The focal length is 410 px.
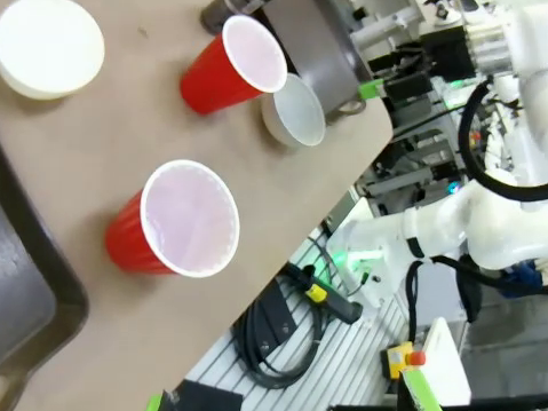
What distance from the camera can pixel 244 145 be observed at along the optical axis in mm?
553

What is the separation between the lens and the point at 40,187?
33.5 centimetres

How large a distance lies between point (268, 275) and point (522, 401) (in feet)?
1.33

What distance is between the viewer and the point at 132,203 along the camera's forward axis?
331mm

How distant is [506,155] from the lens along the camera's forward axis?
2.27 metres

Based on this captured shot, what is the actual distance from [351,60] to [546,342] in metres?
3.39

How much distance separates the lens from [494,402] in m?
0.49

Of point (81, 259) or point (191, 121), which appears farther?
point (191, 121)

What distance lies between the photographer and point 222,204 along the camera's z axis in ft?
1.19

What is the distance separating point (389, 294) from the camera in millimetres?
907

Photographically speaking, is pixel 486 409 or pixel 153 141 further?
pixel 486 409

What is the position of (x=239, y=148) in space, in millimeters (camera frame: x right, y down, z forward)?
(-45, -76, 547)

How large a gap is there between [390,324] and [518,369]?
117.25 inches

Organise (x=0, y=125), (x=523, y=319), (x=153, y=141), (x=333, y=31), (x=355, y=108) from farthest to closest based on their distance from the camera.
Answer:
(x=523, y=319) > (x=333, y=31) > (x=355, y=108) > (x=153, y=141) > (x=0, y=125)

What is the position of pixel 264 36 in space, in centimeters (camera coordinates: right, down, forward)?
(-1.0, -20.2, 46.9)

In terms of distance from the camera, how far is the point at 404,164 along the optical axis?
260.3cm

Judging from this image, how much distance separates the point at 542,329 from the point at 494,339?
0.47m

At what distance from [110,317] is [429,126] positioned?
7.409ft

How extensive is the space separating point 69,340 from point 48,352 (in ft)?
0.07

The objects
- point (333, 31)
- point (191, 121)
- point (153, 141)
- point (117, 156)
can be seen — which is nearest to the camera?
point (117, 156)

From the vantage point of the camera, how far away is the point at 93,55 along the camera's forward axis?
35.2 cm

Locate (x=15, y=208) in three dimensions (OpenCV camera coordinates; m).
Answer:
(-0.216, 0.000, 0.302)

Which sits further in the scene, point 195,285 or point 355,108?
point 355,108
